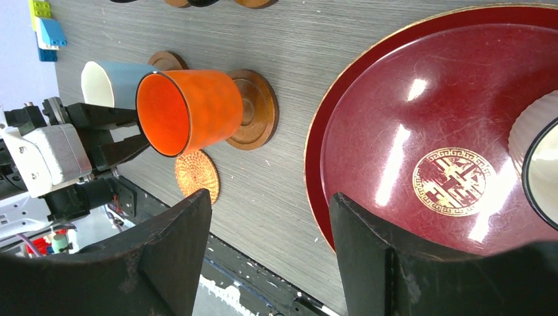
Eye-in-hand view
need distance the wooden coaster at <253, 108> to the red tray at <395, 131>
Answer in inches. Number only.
7.1
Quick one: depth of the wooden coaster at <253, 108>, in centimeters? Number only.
37.9
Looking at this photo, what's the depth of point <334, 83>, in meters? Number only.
0.289
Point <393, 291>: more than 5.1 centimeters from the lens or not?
Yes.
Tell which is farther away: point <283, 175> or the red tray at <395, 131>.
point <283, 175>
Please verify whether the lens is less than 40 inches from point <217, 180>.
Yes.
